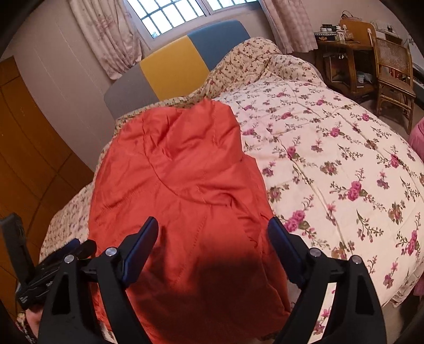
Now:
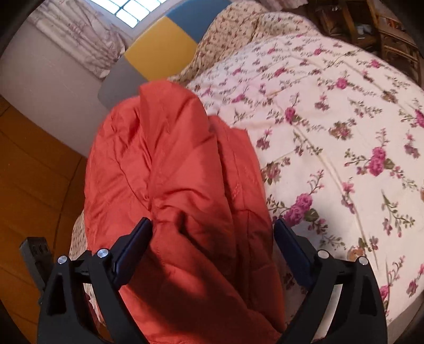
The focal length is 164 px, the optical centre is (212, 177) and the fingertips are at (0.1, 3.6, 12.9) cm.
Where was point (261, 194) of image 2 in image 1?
[268, 207]
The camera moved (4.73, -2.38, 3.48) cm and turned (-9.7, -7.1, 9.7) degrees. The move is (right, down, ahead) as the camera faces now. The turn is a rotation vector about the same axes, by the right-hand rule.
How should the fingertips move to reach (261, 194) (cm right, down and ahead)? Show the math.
In image 1: (268, 207)
Lens distortion: small
Corrected for the turn = (268, 207) rotated by (9.7, 7.1, -9.7) degrees = (293, 168)
Disparity in x = 293 - 261 = 32 px
Pixels from centre = 293 - 212 = 81 px
Depth = (focal length * move right - pixels from centre * move ahead) / disparity = (164 * 4.73 - 81 * 3.48) / 32 = (775.72 - 281.88) / 32 = 493.84 / 32 = 15.4 cm
Right of the camera ~ 4.8 cm
Down from the camera ~ 1.7 cm
From the fingertips = (right, down, depth) - fingertips = (4.8, 1.7, 15.4) - (0.1, 3.6, 12.9) = (4.7, -1.9, 2.5) cm
Between the fingers? no
